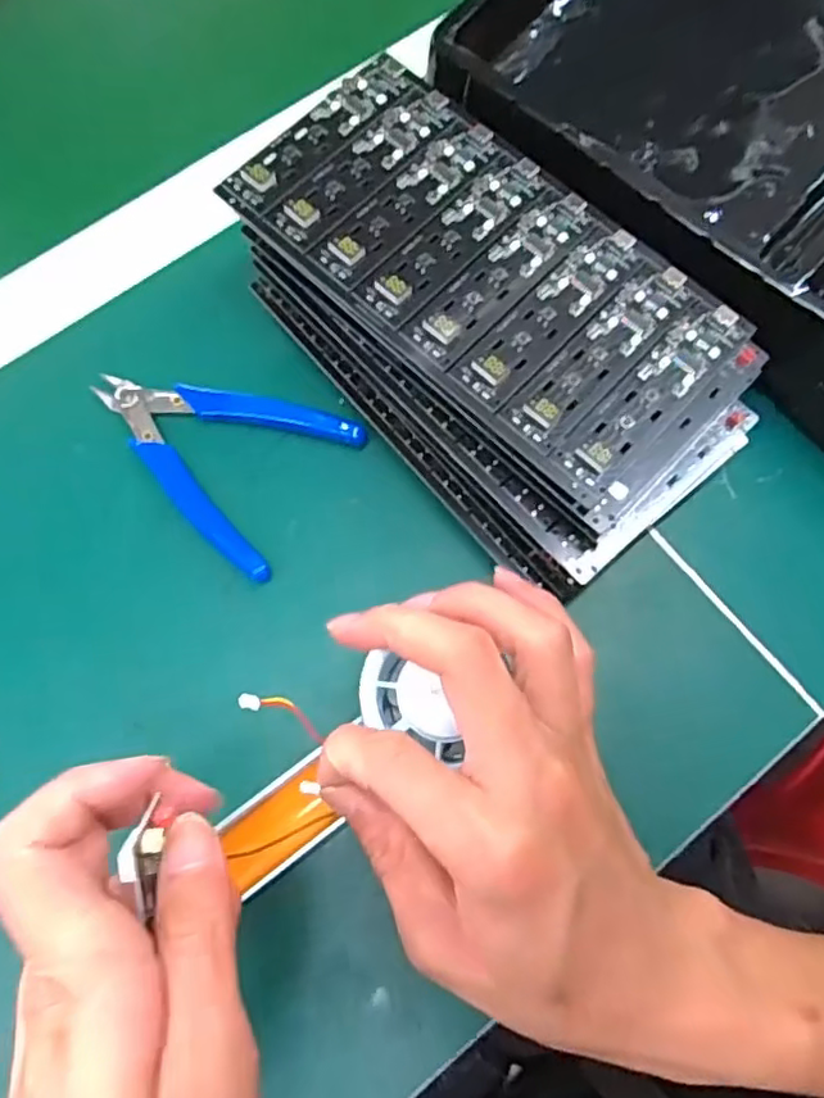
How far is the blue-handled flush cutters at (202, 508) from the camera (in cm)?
33.7
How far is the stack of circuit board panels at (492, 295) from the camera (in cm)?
31.7
